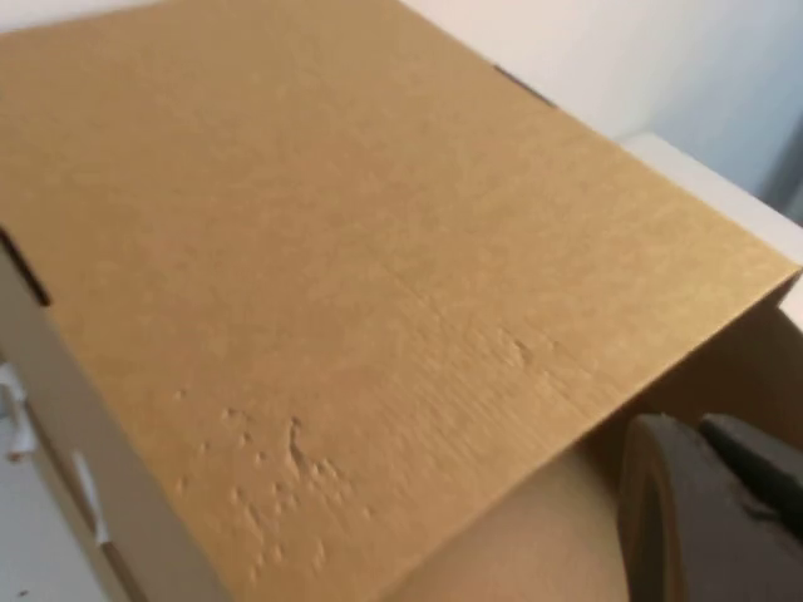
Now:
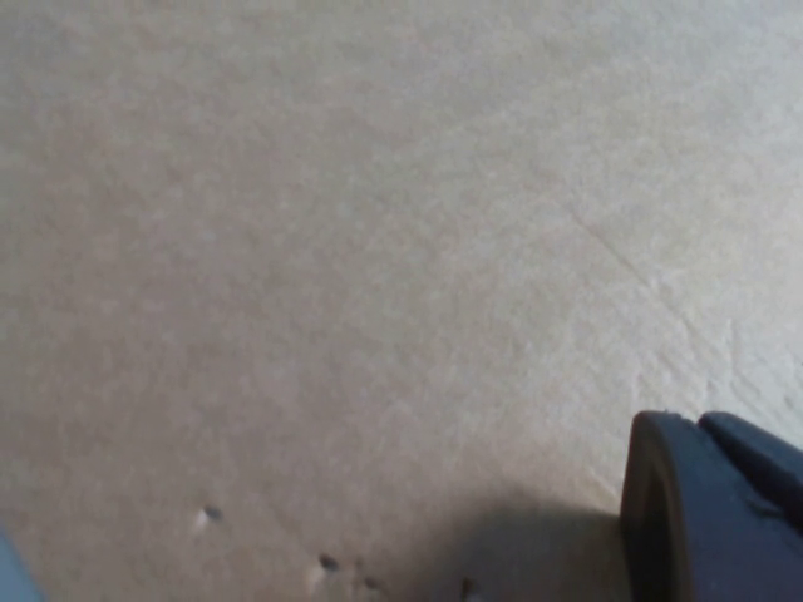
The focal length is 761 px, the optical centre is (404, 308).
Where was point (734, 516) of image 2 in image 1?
on the gripper
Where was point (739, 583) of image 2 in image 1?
on the gripper
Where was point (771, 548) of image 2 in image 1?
on the gripper
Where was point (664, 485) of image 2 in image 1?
on the gripper
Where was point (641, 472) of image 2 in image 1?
on the gripper
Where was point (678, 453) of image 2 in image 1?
on the gripper
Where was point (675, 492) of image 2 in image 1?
on the gripper
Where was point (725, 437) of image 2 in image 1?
on the gripper
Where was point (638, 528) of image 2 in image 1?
on the gripper
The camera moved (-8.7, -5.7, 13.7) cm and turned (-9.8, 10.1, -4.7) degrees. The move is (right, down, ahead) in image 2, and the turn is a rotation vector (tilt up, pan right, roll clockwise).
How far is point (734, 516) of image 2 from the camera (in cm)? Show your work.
In image 1: it moves with the camera, so can't triangulate
Depth: about 8.6 cm
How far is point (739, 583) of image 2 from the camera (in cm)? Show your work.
In image 1: it moves with the camera, so can't triangulate
Depth: about 7.3 cm
